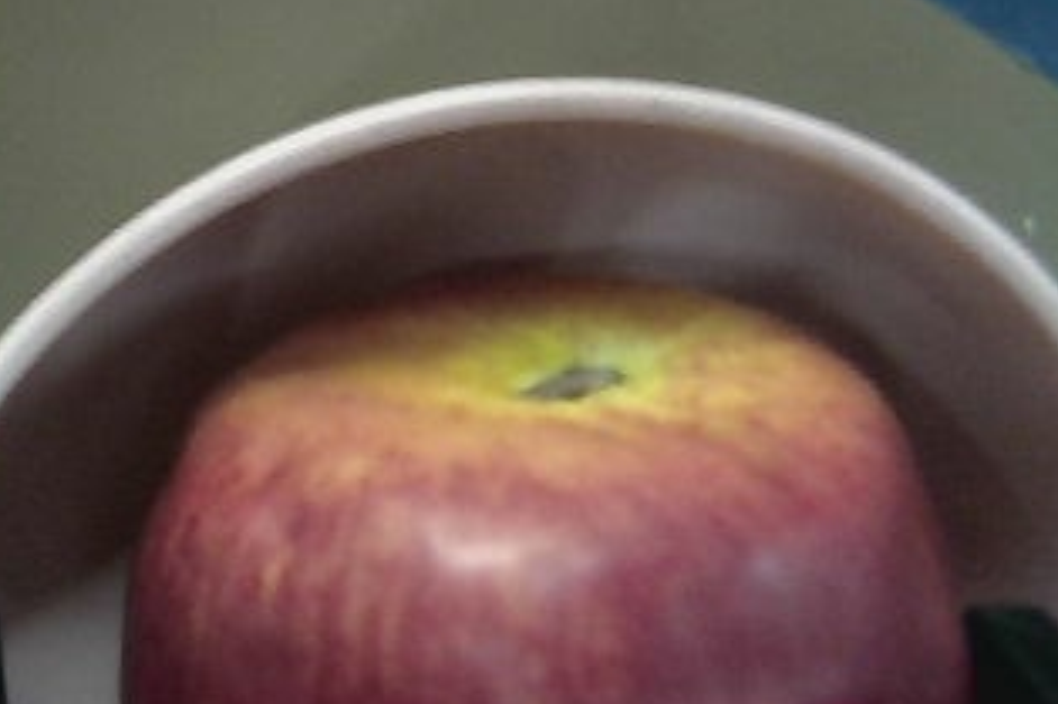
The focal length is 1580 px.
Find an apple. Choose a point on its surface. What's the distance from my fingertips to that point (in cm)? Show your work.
Where the fingertips would meet: pixel (471, 666), depth: about 15.9 cm
Apple: pixel (544, 651), depth: about 12.1 cm
Ahead = object depth - fingertip depth = 12.1 - 15.9 = -3.8 cm
Right of the fingertips: about 0.3 cm
Down from the fingertips: about -1.0 cm
Distance = sqrt(ahead^2 + right^2 + down^2) = sqrt((-3.8)^2 + 0.3^2 + (-1.0)^2) = 3.9 cm
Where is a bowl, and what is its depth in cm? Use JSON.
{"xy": [662, 180], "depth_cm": 16.8}
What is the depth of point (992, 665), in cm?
13.4
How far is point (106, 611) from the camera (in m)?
0.173
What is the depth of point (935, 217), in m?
0.177
